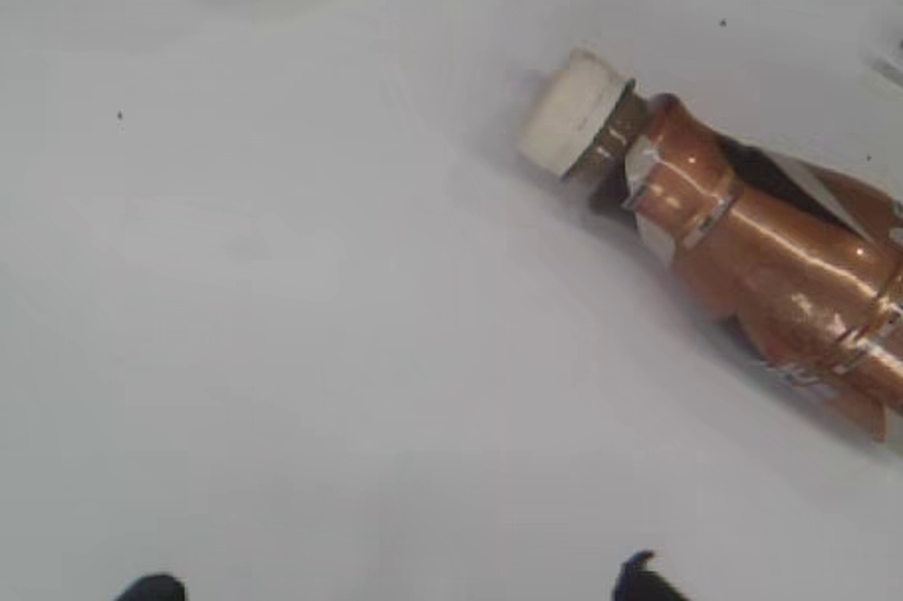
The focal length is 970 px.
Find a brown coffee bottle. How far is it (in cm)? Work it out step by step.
Position in the image: (794, 280)
Endpoints: (739, 332), (843, 176)
Apparent size = sqrt((843 - 739)^2 + (332 - 176)^2) = 187 px
Real size ≈ 4.9 cm
Distance from the camera = focal length * real size / apparent size = 970 * 4.9 / 187 = 25.4 cm
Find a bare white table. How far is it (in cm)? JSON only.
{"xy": [141, 340], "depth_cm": 29.1}
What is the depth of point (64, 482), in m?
0.290
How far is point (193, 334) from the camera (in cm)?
29.2
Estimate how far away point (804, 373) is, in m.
0.273
